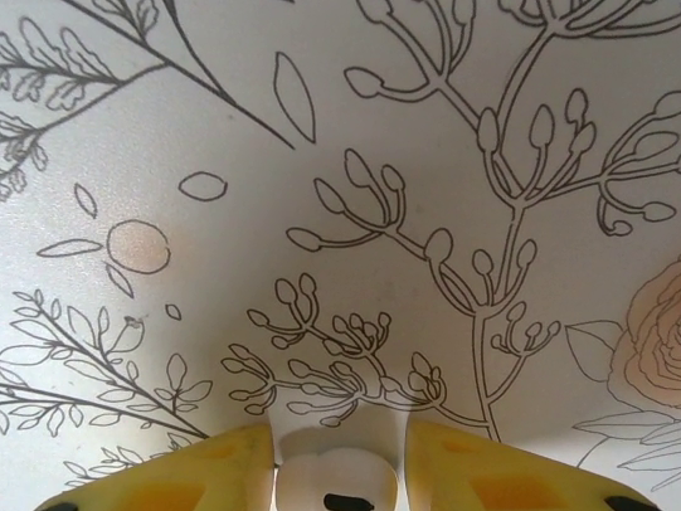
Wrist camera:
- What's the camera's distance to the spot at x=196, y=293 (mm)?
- Roughly 74 millimetres
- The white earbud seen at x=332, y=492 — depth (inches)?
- Roughly 3.4 inches
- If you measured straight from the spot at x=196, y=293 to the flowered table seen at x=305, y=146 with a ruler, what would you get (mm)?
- Roughly 28 millimetres
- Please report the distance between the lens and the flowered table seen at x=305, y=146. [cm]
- Roughly 6.5 centimetres
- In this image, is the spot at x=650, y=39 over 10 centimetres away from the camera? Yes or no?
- No
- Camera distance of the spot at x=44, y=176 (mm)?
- Roughly 64 millimetres
